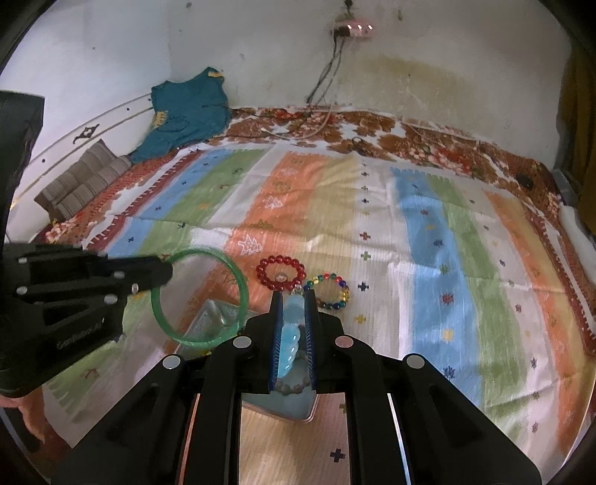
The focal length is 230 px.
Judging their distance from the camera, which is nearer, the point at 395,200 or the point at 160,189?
the point at 395,200

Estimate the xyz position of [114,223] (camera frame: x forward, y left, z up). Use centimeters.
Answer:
(43.2, 45.2, 5.0)

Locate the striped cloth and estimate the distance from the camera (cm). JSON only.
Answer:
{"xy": [440, 231], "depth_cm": 39.2}

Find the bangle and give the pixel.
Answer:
(201,296)

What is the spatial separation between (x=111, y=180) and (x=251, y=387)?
863mm

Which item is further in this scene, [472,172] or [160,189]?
[472,172]

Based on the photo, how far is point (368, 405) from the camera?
4.9 centimetres

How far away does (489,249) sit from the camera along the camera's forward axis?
0.366 metres

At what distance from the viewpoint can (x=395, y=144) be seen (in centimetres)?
70.6

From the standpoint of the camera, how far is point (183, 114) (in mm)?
784

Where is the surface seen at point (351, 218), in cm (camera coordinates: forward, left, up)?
(42.4, -10.2, 4.9)

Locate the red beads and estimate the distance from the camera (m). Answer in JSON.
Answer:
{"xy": [281, 273], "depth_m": 0.344}

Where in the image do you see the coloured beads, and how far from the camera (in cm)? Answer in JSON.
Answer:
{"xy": [330, 291], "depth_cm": 31.8}

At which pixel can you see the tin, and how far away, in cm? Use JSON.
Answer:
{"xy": [220, 317], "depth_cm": 25.0}

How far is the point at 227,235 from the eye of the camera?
388 millimetres

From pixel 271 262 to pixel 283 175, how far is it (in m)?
0.275

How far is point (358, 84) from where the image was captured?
765 mm

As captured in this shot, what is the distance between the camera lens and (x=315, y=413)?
7.52 inches

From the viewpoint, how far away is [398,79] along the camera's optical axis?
69.2cm

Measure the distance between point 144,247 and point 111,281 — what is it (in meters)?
0.350

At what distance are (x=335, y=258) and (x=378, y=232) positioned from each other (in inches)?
4.14

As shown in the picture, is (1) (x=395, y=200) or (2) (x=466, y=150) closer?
(1) (x=395, y=200)
